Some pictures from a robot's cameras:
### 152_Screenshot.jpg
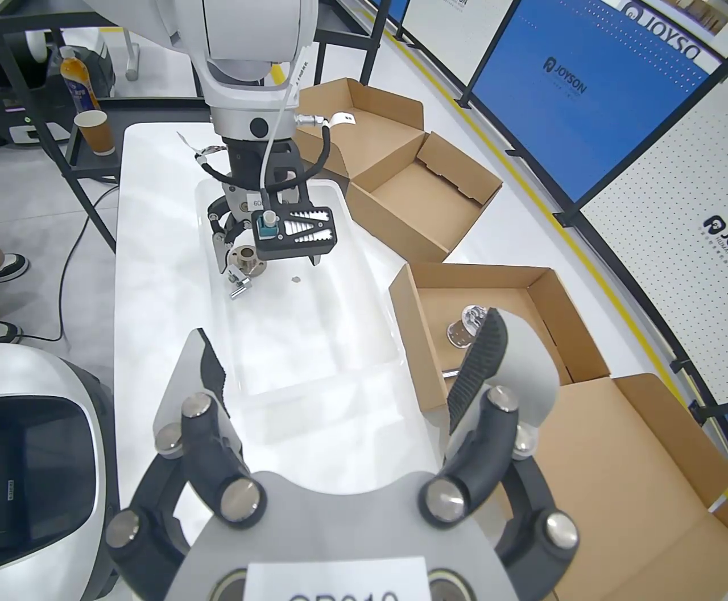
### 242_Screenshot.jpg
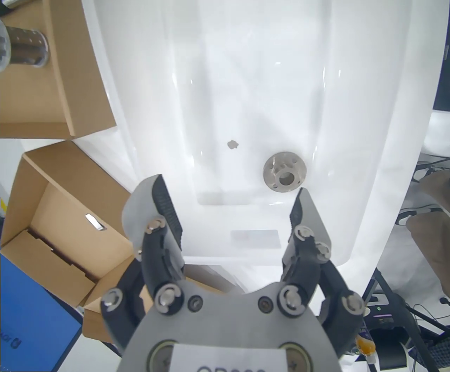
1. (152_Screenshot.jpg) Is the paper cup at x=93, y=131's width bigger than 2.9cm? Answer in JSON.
{"result": true}
